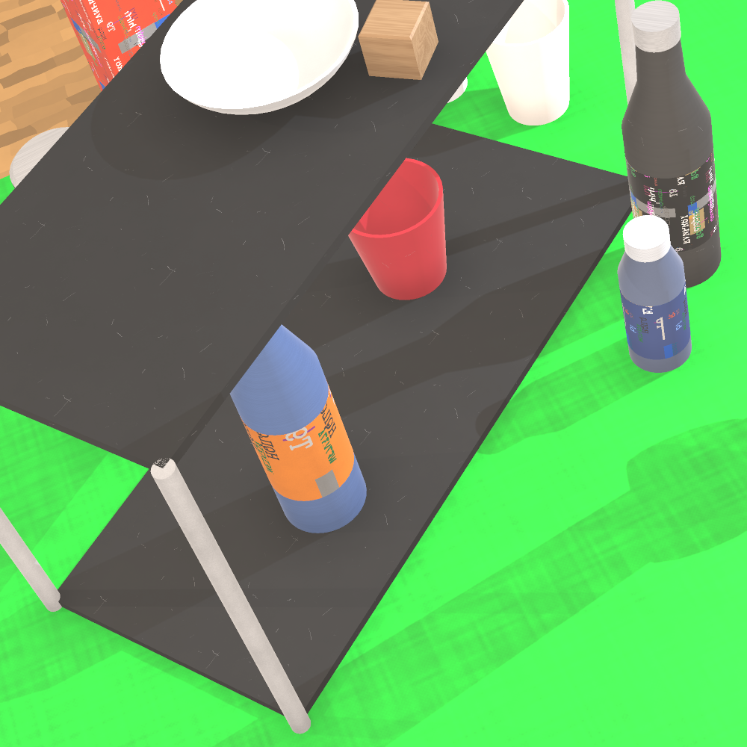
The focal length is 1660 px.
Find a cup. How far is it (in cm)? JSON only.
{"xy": [535, 63], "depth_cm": 128.5}
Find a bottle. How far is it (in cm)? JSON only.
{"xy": [653, 296], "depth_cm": 110.5}
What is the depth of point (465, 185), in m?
1.312
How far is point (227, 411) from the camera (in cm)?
122.0
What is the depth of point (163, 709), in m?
1.085
